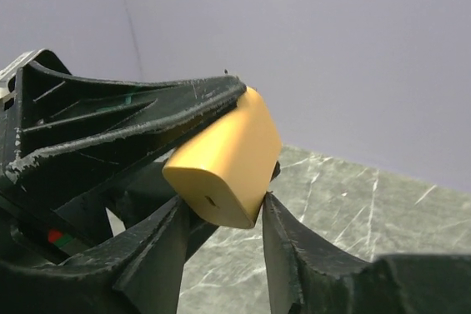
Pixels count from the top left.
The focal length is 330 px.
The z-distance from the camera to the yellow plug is 11.2 cm.
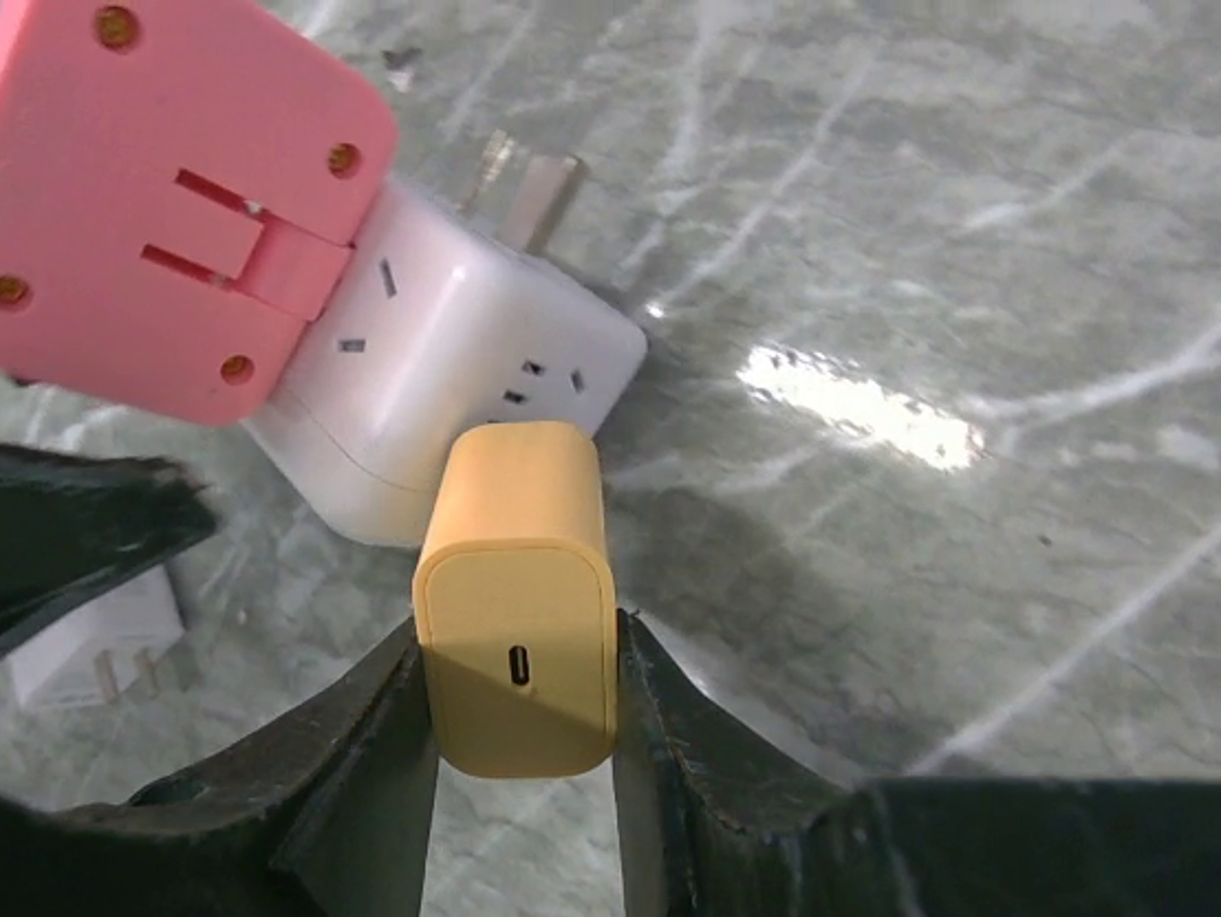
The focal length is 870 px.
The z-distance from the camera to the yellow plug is 11.7 cm.
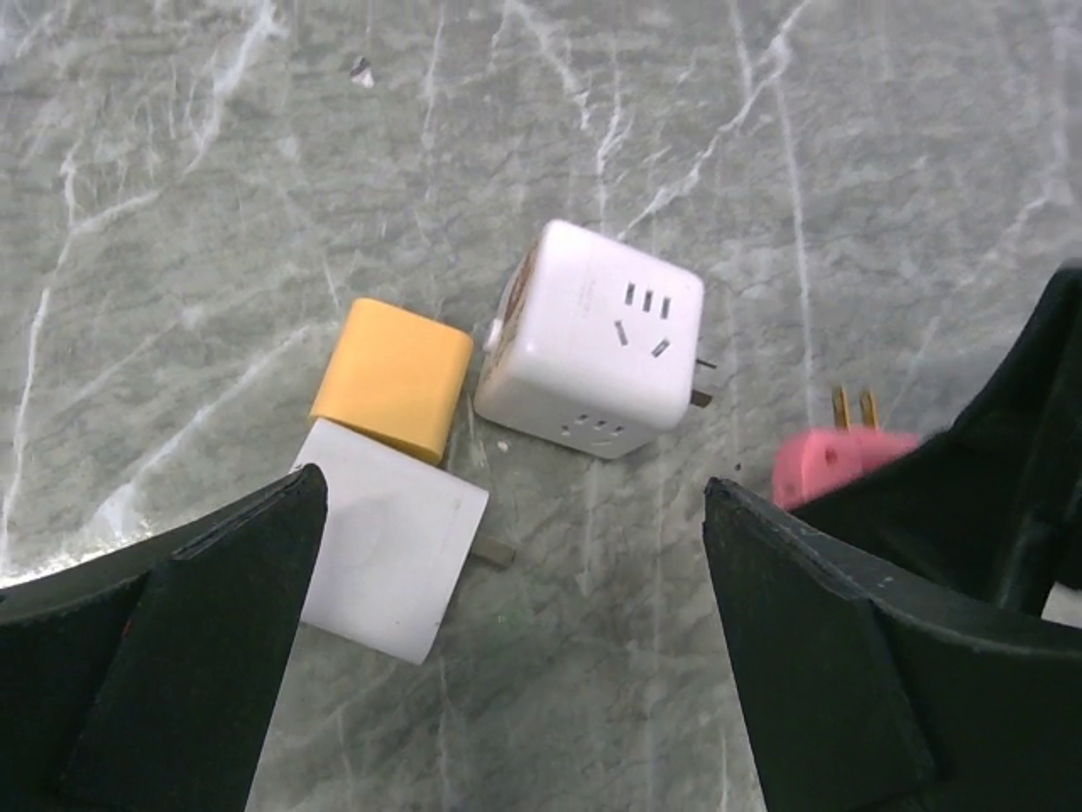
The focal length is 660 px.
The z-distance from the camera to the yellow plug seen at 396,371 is 20.4 cm.
